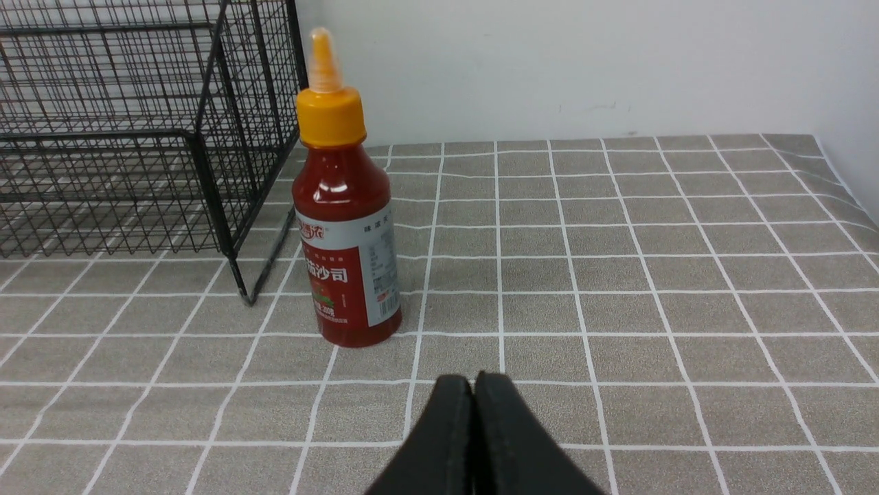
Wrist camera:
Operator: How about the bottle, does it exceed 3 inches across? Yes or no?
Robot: no
